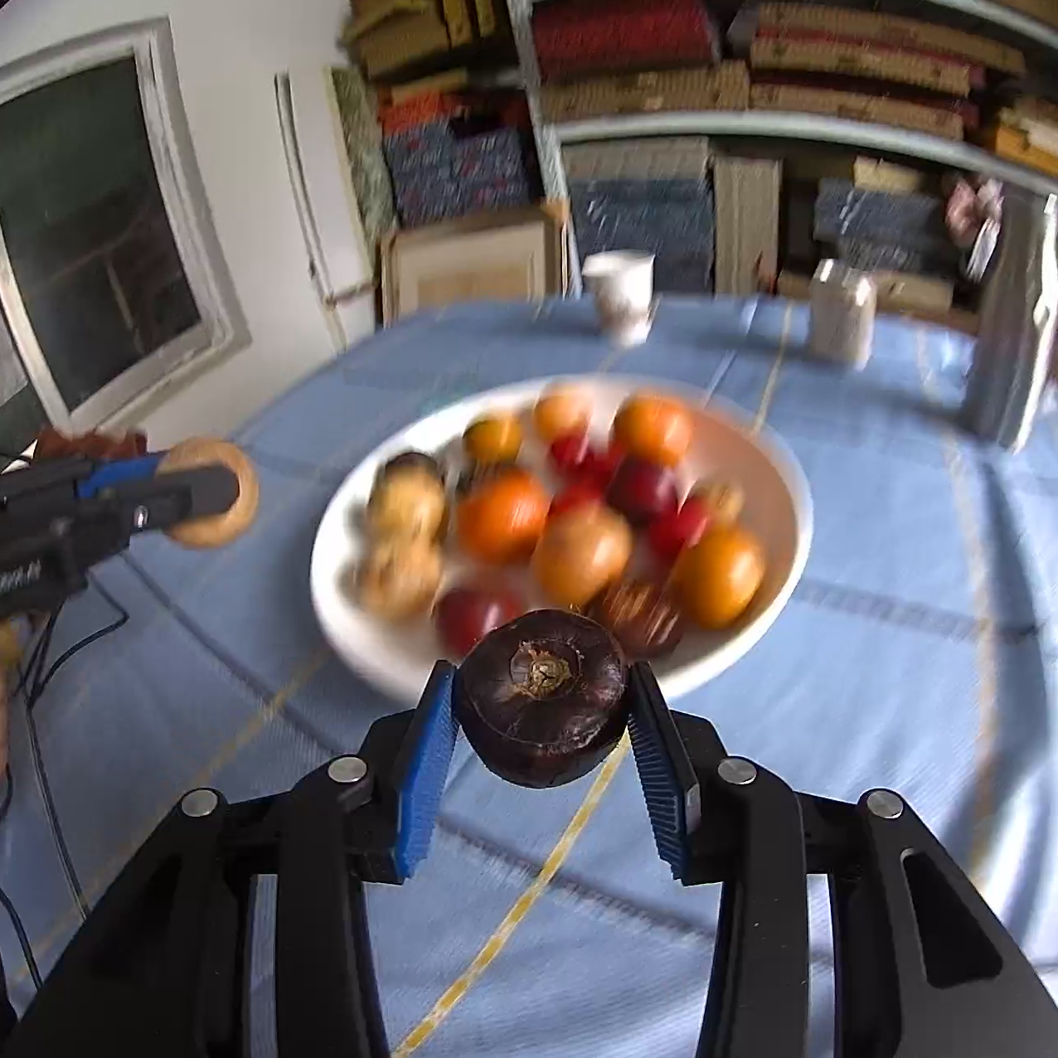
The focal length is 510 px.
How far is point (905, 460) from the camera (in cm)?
29.1
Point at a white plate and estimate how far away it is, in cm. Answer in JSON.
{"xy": [391, 655], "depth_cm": 21.2}
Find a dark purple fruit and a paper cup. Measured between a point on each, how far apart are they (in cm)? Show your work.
Dark purple fruit: at (539, 692), depth ≈ 11.2 cm
Paper cup: at (617, 277), depth ≈ 45.8 cm
Gap across the image ≈ 30.9 cm
Depth gap = 45.8 - 11.2 = 34.6 cm
Straight-line distance = √(gap across the image² + depth gap²) = √(30.9² + 34.6²) = 46.4 cm
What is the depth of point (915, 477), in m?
0.277
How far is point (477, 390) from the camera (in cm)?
46.2
